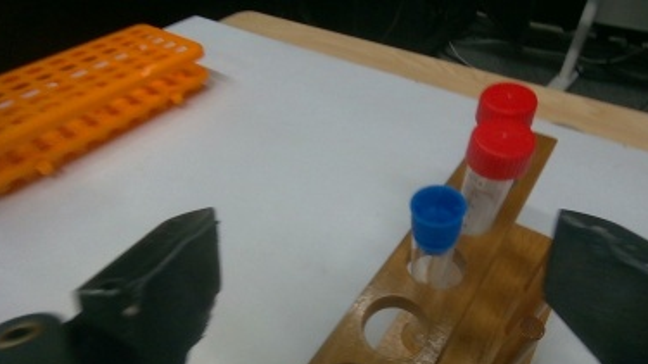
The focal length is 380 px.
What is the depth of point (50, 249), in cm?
27.5
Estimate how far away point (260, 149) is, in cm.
34.2
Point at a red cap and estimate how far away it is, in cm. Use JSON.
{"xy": [500, 150], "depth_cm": 11.9}
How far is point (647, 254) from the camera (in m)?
0.069
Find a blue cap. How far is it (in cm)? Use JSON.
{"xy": [439, 207], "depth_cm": 11.3}
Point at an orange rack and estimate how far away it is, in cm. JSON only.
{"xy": [63, 104], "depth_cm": 32.7}
